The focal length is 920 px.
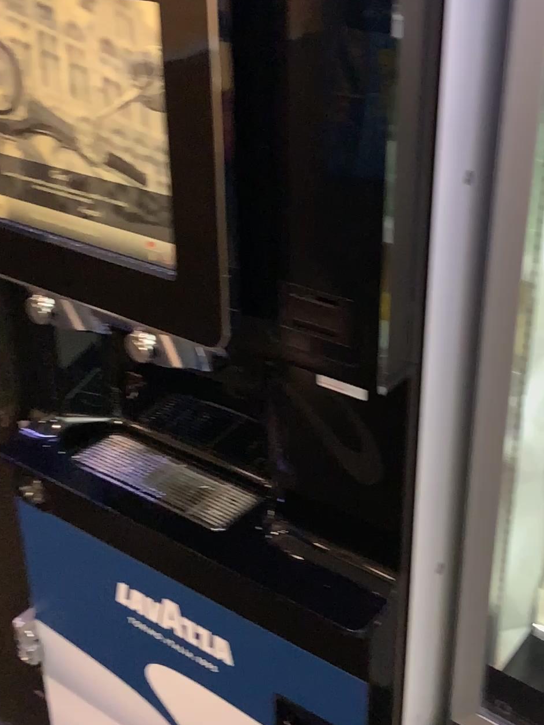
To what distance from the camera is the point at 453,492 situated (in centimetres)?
112

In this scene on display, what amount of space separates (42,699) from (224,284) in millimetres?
1222

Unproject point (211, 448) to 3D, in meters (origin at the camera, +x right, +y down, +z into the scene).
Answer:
(-0.08, 0.11, 1.17)

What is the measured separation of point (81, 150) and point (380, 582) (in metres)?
0.62

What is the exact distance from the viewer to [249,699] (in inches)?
51.6

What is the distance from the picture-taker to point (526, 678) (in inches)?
56.8

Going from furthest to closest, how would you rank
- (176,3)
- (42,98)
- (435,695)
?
(435,695)
(42,98)
(176,3)

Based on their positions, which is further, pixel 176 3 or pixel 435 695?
pixel 435 695

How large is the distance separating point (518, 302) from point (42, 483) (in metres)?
0.75

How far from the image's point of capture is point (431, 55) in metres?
0.82

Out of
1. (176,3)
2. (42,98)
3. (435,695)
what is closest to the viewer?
(176,3)

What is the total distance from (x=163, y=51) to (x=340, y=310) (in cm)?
30

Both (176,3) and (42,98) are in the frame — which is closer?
(176,3)

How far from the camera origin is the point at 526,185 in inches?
37.0

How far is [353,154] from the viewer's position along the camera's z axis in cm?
83

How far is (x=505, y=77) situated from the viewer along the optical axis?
2.81ft

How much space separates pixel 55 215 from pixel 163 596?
580mm

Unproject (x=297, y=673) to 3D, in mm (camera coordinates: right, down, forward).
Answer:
(33, 386, 1185)

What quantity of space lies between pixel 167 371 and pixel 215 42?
44 centimetres

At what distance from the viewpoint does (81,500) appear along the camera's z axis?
1.30 meters

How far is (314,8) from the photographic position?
2.55ft

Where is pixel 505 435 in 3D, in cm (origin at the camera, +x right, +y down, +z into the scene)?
(27, 8, 106)
